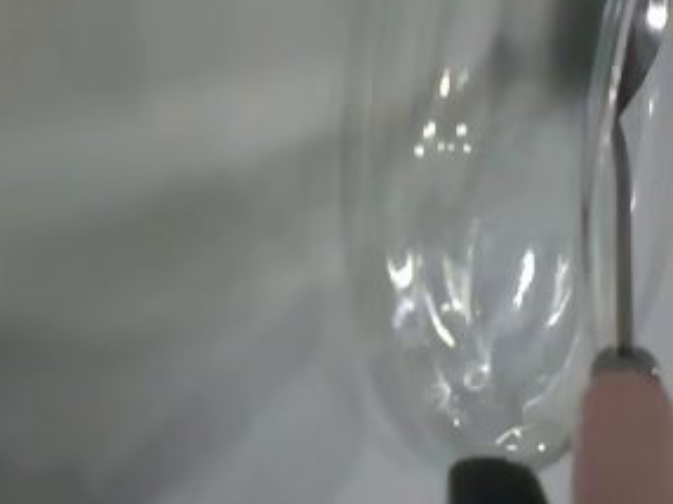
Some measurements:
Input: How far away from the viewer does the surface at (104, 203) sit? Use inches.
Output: 4.7
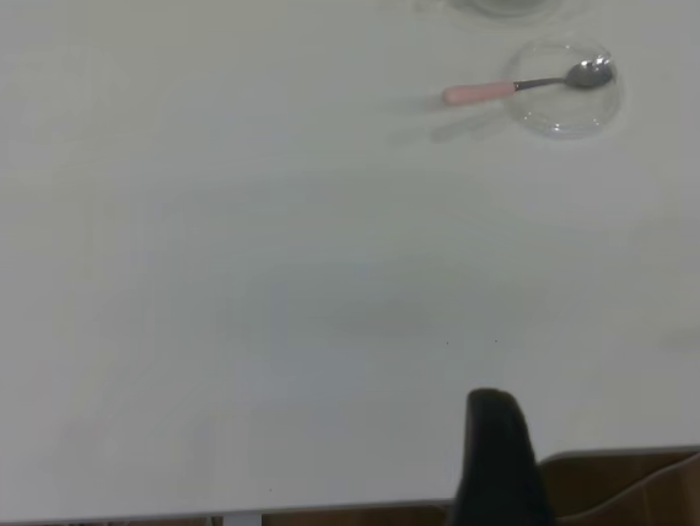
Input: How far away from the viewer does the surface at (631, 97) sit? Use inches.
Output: 22.3
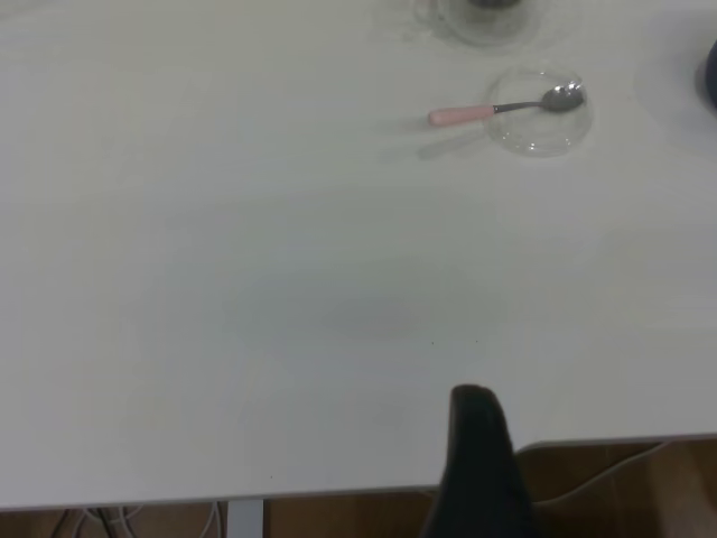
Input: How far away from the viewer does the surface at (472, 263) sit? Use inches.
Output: 20.4
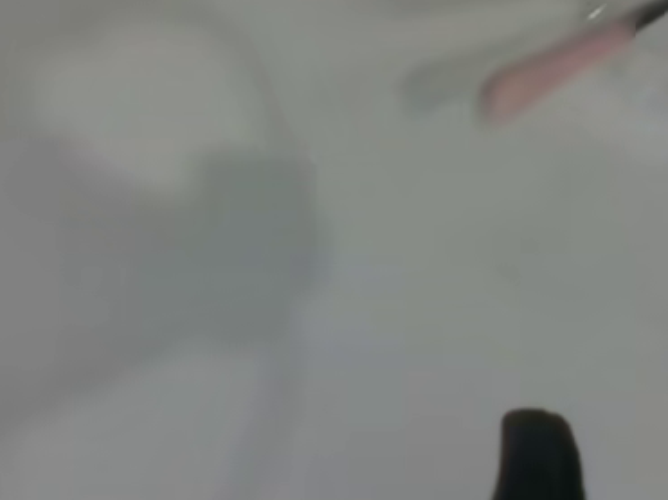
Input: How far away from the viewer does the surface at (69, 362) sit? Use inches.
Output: 13.0
